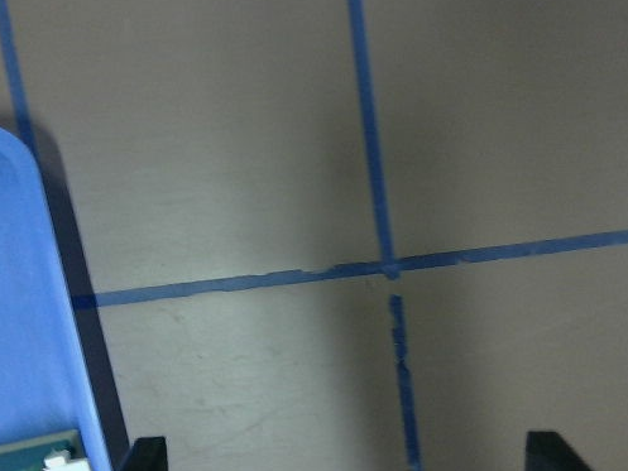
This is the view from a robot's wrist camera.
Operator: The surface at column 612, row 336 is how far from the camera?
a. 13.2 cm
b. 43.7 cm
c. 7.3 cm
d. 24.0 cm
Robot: b.
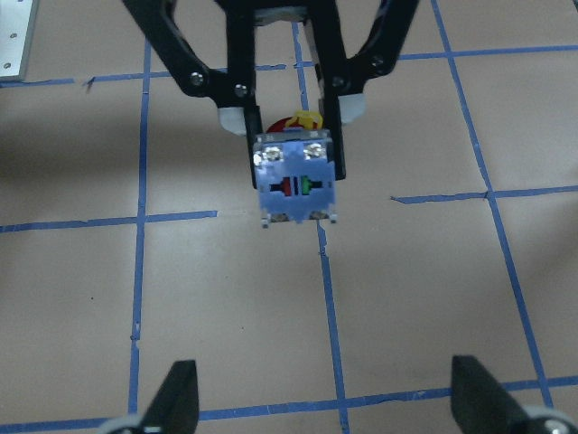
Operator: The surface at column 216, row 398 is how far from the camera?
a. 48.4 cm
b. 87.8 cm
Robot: a.
